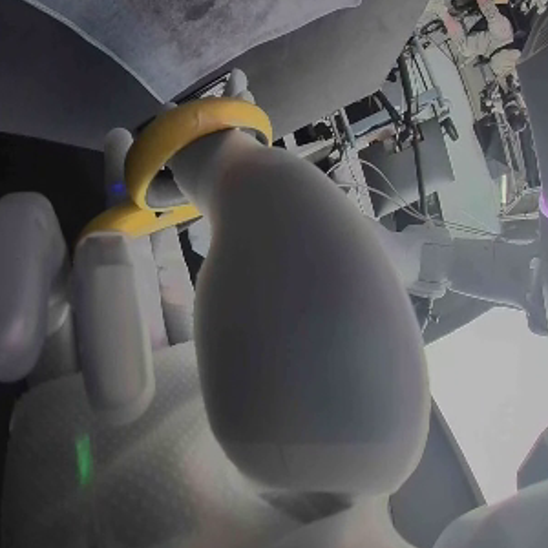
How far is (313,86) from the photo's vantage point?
44.4 cm

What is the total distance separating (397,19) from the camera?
311mm

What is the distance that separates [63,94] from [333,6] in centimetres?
34.3

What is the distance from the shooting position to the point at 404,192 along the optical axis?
1.304m

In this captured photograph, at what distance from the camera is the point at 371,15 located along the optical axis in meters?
0.284

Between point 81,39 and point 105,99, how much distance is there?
0.323ft

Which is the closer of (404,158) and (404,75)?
(404,75)

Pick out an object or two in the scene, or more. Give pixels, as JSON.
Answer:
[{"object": "yellow-handled scissors", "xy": [176, 139]}]

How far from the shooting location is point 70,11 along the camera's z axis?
95 millimetres

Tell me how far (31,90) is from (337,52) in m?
0.450

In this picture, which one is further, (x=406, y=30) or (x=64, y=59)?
(x=406, y=30)

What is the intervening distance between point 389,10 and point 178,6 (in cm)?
33.5

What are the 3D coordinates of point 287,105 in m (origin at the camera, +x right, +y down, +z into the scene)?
(0.040, -0.284, 0.476)

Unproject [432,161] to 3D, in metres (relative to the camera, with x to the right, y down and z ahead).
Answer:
(0.932, -0.461, 1.233)

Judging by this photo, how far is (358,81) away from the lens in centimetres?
50.4

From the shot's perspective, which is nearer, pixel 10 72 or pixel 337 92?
pixel 10 72

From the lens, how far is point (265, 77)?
0.344m

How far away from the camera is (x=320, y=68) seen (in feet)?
1.266
